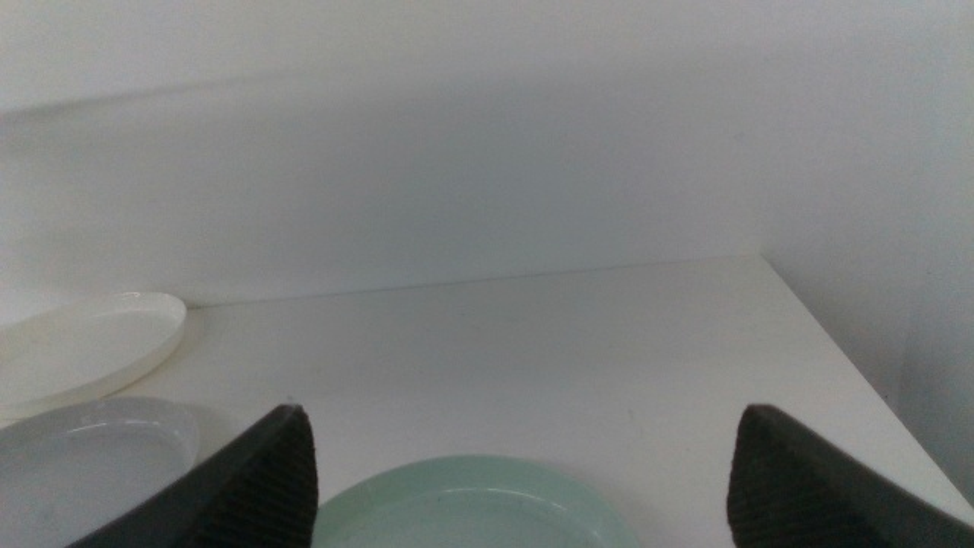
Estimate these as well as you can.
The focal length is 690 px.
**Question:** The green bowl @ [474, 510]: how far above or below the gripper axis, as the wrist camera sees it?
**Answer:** down by 18 cm

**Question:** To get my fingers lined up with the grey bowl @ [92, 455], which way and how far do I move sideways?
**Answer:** left by 27 cm

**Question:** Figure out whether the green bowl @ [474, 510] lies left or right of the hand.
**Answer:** left

